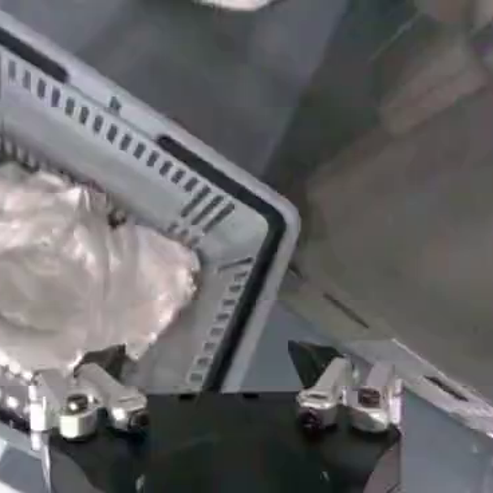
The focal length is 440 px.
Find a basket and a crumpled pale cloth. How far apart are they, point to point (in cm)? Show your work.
Basket: at (225, 228), depth: about 46.2 cm
Crumpled pale cloth: at (51, 268), depth: about 47.1 cm
Gap in the image plane: about 18.9 cm
Depth gap = 47.1 - 46.2 = 0.9 cm
Straight-line distance = sqrt(gap in the image plane^2 + depth gap^2) = sqrt(18.9^2 + 0.9^2) = 18.9 cm
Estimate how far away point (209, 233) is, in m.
0.486
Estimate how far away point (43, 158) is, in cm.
50.2
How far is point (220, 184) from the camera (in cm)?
41.3
